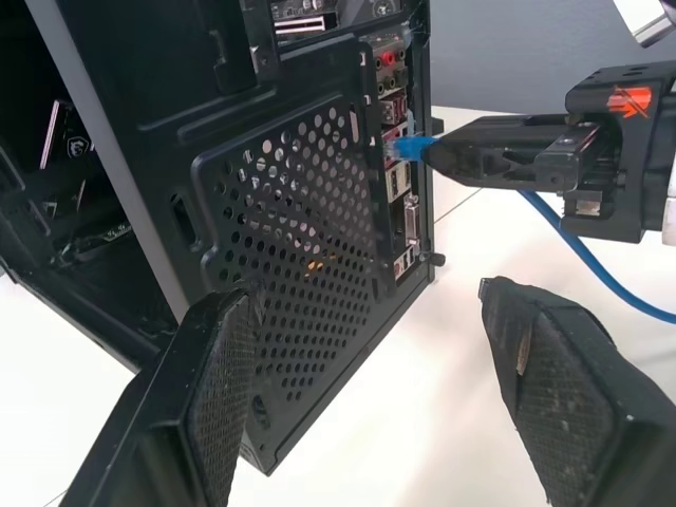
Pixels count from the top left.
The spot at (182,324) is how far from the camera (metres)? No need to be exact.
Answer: 0.08 m
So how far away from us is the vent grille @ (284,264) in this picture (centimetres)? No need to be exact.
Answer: 18 cm
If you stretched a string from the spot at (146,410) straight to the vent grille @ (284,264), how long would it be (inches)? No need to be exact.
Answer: 5 in
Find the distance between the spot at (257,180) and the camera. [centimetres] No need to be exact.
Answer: 16 cm
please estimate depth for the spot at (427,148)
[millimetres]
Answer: 216 mm
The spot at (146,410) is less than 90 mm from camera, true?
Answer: yes
